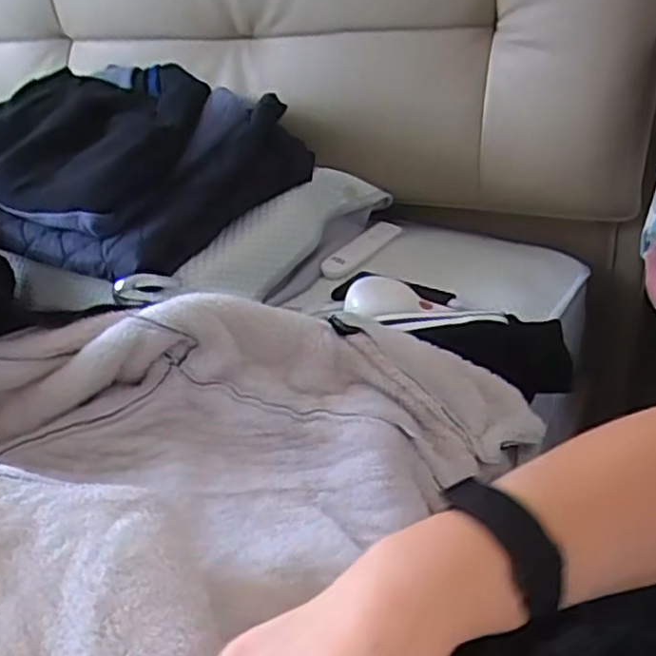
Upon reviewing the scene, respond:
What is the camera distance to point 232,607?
0.447 m

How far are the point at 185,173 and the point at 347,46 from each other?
313 mm

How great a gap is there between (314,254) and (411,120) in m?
0.402

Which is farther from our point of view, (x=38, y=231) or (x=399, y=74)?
(x=399, y=74)

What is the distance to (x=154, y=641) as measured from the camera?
35.5cm

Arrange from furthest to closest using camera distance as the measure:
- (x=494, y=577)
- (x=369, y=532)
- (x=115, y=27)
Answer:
(x=115, y=27) → (x=369, y=532) → (x=494, y=577)

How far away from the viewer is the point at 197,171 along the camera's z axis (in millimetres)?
833

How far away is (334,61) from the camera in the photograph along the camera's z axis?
3.385ft

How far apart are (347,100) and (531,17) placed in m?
0.433

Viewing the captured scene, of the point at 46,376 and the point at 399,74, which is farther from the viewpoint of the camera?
the point at 399,74

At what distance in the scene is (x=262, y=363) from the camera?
1.911 ft

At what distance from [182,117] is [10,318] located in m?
0.383

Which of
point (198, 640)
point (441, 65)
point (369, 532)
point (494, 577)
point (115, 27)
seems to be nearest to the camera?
point (494, 577)

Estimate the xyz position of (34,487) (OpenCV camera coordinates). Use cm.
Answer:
(-19.9, 10.9, 45.8)

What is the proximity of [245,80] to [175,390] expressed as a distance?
73.9 centimetres

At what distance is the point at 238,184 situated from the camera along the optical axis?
876 millimetres

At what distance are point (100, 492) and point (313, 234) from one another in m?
0.566

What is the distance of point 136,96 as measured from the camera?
1089mm

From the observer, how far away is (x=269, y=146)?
88.6 centimetres

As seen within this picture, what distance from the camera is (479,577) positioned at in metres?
0.273

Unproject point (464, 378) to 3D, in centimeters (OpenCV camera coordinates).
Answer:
(12.0, 4.5, 58.9)

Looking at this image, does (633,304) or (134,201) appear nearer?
(134,201)

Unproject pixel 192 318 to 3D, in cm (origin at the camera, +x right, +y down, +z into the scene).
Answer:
(-11.1, -0.7, 56.3)
